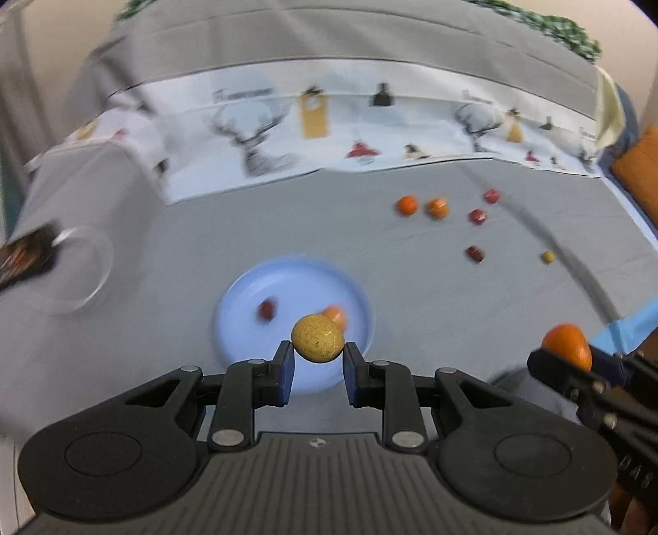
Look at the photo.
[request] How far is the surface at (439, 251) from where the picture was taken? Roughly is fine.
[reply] 501 mm
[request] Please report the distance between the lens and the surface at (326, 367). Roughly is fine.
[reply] 357 mm
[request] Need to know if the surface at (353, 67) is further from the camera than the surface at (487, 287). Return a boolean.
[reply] true
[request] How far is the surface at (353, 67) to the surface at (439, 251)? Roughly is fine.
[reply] 452 mm
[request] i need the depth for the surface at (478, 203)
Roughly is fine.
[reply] 595 mm
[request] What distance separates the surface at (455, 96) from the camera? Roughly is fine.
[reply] 638 mm
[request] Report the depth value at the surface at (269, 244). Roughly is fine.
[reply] 492 mm
